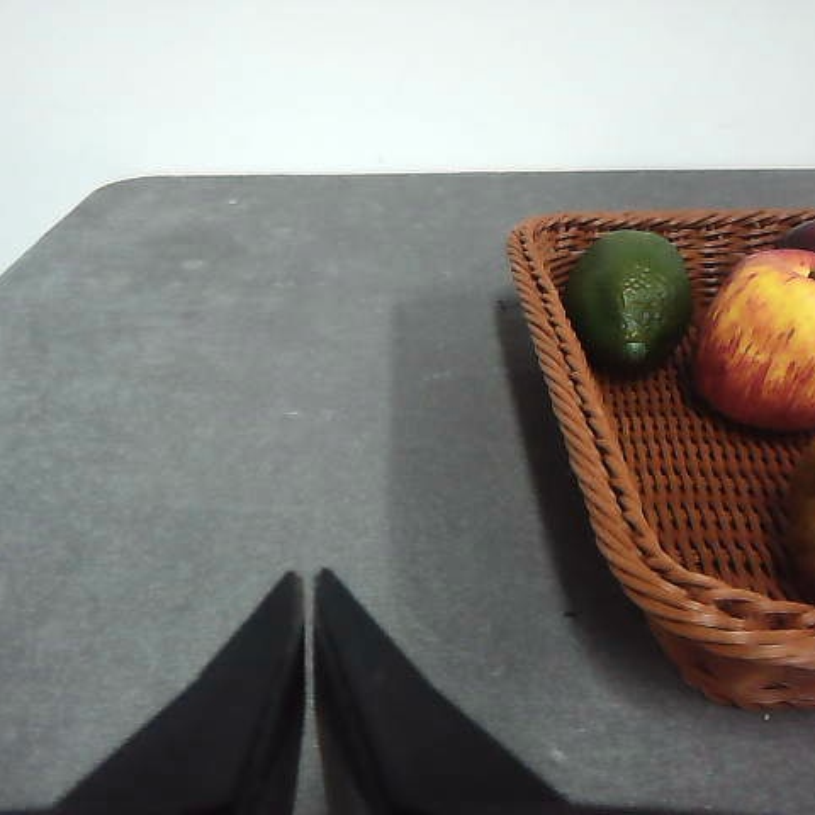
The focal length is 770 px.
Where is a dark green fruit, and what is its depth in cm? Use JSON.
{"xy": [627, 296], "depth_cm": 34.8}
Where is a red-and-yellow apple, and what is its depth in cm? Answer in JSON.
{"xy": [771, 335], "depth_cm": 29.7}
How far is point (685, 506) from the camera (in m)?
0.294
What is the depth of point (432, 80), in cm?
65.8
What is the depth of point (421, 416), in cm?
36.9
